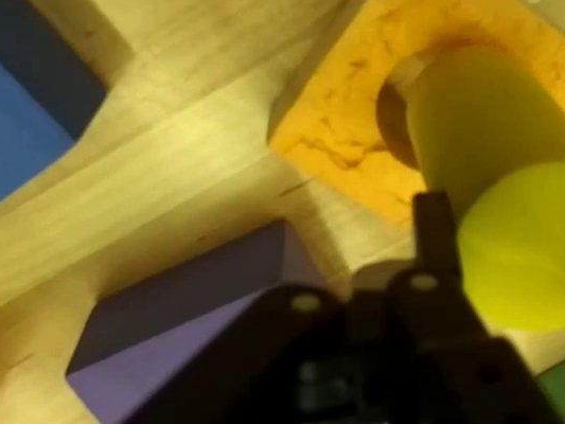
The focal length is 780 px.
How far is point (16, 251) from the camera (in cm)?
25.5
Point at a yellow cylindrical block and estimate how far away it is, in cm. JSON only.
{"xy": [544, 209], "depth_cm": 14.7}
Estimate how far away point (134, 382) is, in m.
0.234
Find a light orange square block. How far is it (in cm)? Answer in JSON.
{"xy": [430, 4], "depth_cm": 20.8}
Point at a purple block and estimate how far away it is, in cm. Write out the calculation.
Pixel: (153, 322)
Endpoints: (73, 388), (295, 234)
Span in pixels = √((295 − 73)² + (388 − 234)²) = 270 px
Actual span ≈ 8.0 cm
Distance = focal length × actual span / span in pixels = 780 × 8.0 / 270 = 23.1 cm
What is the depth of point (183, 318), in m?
0.231
